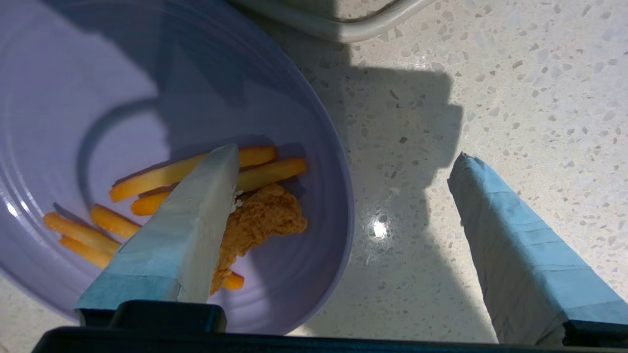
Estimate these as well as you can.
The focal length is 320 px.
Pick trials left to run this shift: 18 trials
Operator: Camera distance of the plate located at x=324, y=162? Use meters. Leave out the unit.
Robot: 0.150
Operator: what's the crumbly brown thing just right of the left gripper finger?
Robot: A piece of fried chicken
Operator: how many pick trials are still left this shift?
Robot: 18 trials
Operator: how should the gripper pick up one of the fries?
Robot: Pinch it lightly around the middle so it doesn't get crushed or snap.
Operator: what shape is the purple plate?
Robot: Round
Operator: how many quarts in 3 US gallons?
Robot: 12 quarts
